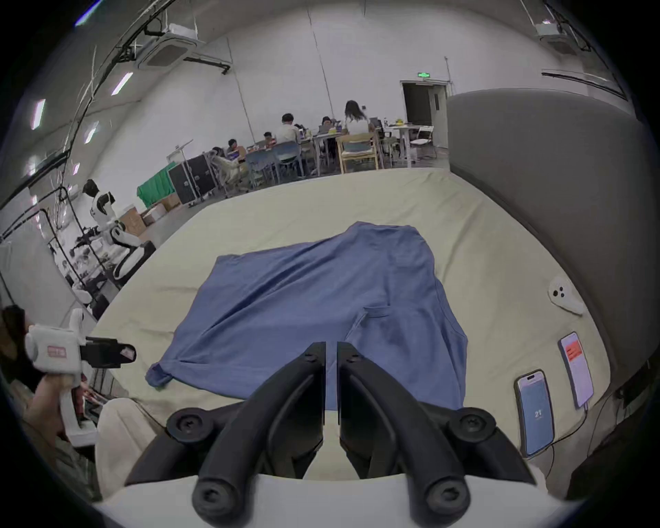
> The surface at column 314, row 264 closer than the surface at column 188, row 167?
Yes.
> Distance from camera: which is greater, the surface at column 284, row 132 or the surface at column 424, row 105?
surface at column 424, row 105
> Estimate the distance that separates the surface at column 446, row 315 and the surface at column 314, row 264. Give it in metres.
0.34
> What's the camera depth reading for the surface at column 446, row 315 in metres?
0.32
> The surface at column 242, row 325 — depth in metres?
0.39
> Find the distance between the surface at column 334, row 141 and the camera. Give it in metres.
3.88
